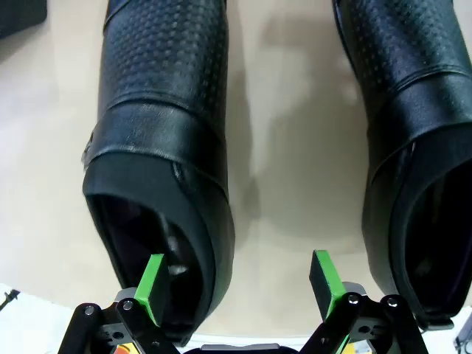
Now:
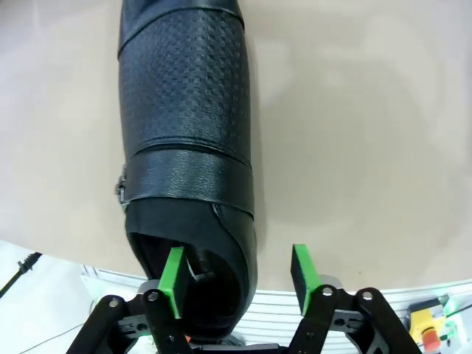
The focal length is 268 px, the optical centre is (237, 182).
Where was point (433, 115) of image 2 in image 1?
hidden
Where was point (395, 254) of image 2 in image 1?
hidden
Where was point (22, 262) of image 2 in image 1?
[8, 293]
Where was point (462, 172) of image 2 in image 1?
[251, 239]
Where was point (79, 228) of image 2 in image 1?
[20, 269]
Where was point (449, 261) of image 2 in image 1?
[288, 316]
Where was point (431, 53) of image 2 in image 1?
hidden
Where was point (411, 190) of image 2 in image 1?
hidden
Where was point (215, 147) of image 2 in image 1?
moved
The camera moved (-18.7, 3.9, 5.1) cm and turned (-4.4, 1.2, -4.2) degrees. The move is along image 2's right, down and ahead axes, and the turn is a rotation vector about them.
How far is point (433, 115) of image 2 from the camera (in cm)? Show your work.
In image 1: hidden, so can't triangulate
Depth by eye ≈ 15.6 cm
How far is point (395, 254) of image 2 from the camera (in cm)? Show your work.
In image 1: hidden, so can't triangulate
Depth by eye ≈ 21.8 cm
